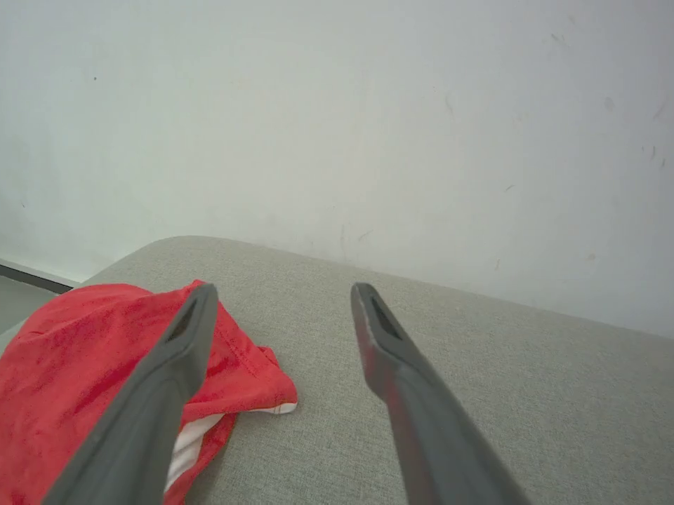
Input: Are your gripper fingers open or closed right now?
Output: My gripper fingers are open.
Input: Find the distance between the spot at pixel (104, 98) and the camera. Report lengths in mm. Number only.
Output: 608
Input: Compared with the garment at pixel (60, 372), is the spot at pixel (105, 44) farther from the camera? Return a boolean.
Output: true
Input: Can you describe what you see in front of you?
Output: I see a crumpled red cloth item with some white parts lying on a grey fabric-like surface against a scuffed white wall, with my two gripper fingers in the foreground.
